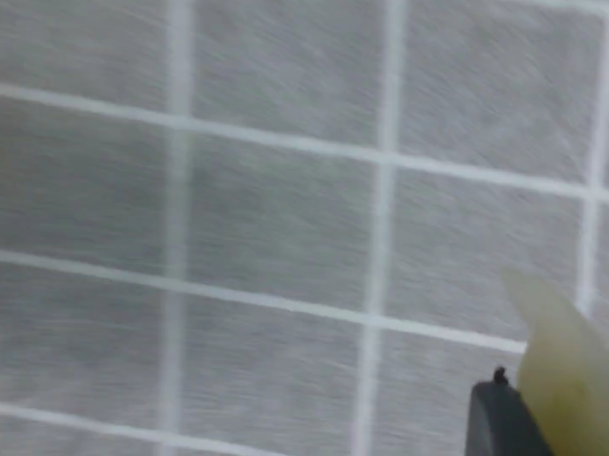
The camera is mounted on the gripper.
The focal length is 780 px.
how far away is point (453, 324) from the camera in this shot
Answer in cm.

Looks like 19.8 cm.

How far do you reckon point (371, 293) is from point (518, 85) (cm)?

About 6.2 cm, straight-line.

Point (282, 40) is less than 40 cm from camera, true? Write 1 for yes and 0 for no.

1

